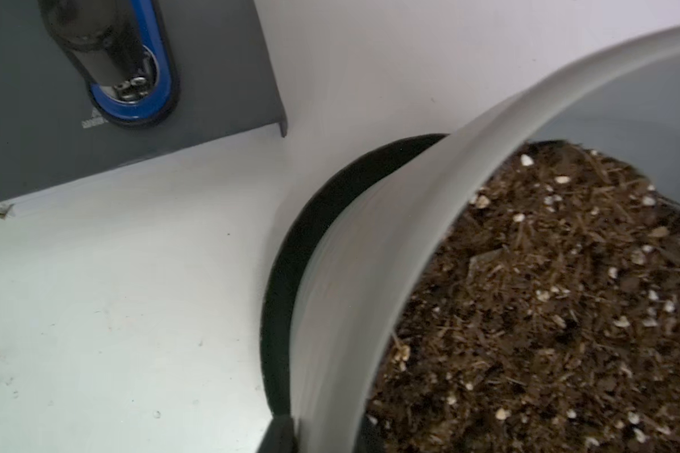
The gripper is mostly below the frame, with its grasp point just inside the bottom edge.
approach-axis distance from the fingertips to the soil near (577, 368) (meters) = 0.041
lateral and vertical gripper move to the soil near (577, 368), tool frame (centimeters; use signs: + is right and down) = (9.5, 2.3)
